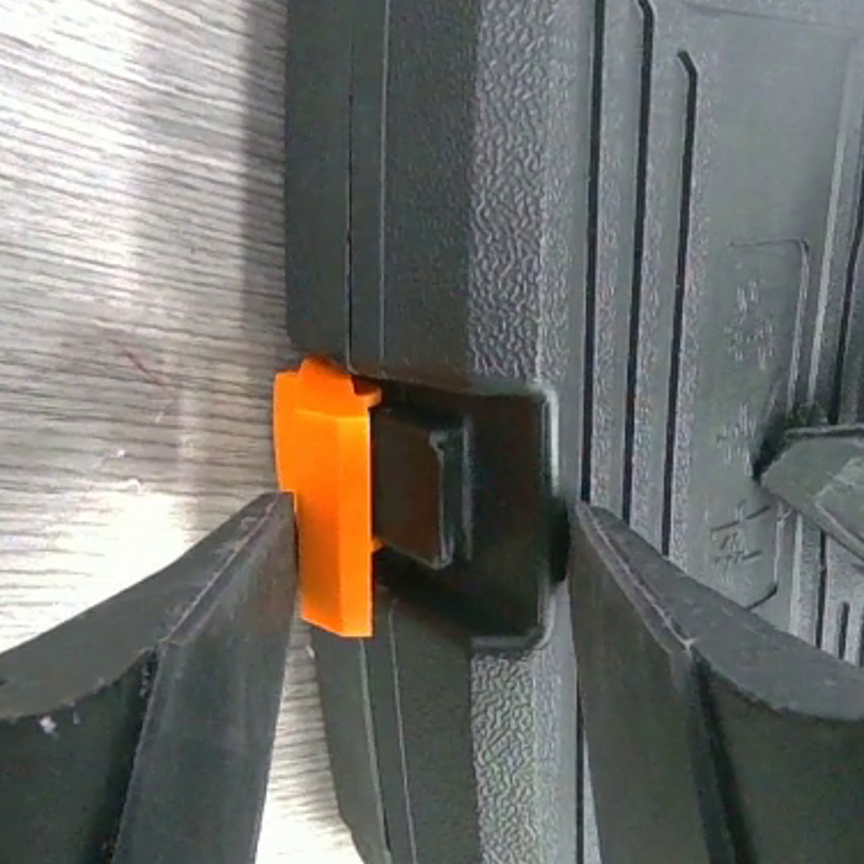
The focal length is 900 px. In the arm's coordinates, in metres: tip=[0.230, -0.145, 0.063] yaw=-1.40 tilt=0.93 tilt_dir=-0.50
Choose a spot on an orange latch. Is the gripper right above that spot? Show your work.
Orange latch: at (320, 405)
Going straight down, the gripper lands at: (429, 517)
Error right in the picture ≈ -0.013 m
Error up in the picture ≈ 0.018 m
Picture right, in the arm's axes = (cos(yaw), sin(yaw)) = (cos(-1.40), sin(-1.40)) = (0.170, -0.985)
Picture up, in the arm's axes = (-sin(yaw), cos(yaw)) = (0.985, 0.170)
Move = error right * picture right + error up * picture up = -0.013 * (0.170, -0.985) + 0.018 * (0.985, 0.170) = (0.016, 0.016) m
New position = tip + move = (0.230, -0.145) + (0.016, 0.016) = (0.246, -0.129) m
Length of the move = sqrt(0.016^2 + 0.016^2) = 0.023 m
Lined up (within 0.02 m)? 0.023 >= 0.02, so no
